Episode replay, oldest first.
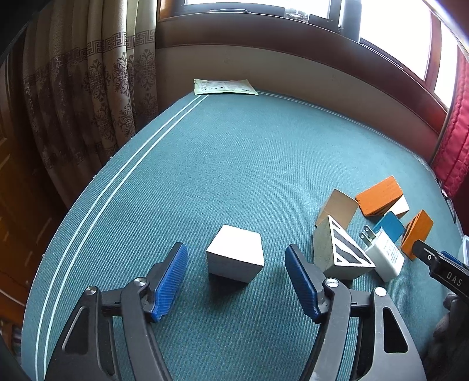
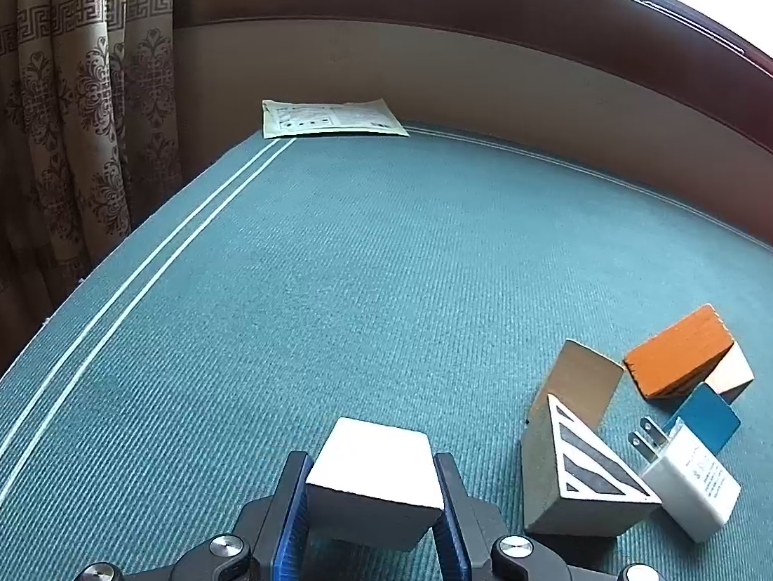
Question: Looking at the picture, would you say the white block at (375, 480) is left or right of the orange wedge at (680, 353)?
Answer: left

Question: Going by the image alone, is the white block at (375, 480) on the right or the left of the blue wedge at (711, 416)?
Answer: left

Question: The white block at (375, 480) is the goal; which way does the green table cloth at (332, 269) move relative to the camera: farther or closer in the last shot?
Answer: closer

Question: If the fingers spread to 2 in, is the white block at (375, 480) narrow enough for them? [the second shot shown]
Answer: yes

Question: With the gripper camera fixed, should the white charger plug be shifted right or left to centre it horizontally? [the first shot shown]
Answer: left

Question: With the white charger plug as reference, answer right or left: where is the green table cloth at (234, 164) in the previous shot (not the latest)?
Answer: left

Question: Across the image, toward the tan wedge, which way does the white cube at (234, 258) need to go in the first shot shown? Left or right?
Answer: right

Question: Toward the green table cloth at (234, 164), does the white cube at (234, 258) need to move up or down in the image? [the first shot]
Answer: up

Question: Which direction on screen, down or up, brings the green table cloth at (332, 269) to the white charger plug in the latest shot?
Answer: down

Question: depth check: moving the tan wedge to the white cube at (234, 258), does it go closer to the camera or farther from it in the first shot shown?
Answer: closer

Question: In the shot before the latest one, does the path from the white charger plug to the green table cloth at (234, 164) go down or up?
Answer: up

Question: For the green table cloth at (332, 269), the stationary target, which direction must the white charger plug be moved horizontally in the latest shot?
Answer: left

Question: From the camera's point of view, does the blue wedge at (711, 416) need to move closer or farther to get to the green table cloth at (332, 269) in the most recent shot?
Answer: farther

